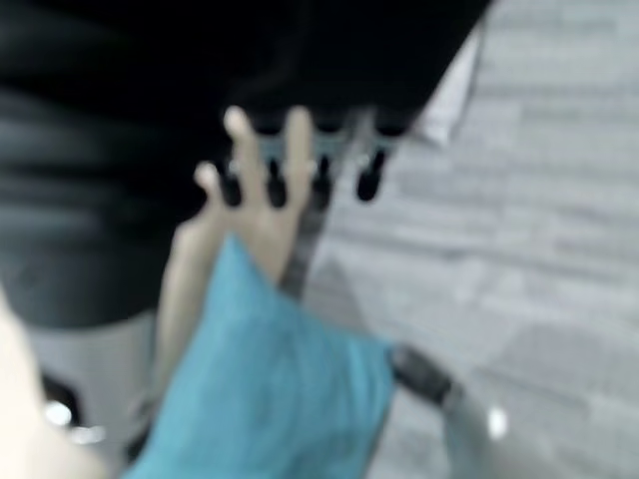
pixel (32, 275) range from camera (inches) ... 4.5
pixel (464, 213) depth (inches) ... 25.5
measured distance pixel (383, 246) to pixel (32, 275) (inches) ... 24.7
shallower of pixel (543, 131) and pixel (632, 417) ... pixel (632, 417)
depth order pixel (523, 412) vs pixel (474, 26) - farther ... pixel (523, 412)
